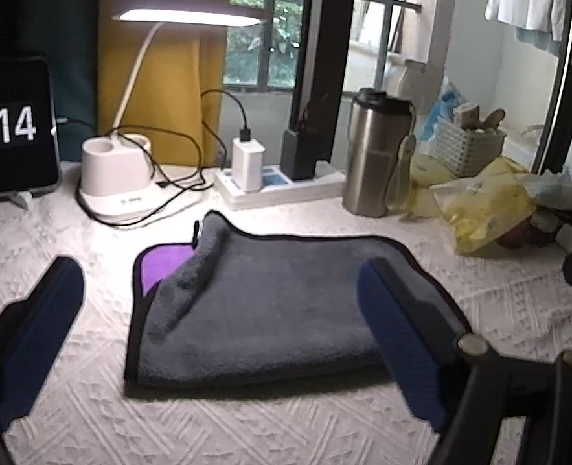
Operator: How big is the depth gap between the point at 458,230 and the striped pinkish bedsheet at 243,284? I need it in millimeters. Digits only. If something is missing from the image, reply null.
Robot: null
Operator: Give a pixel on a grey towel, and its distance along the optical axis in millimeters. If something is missing from the image, reply null.
Robot: 285,310, 354 mm
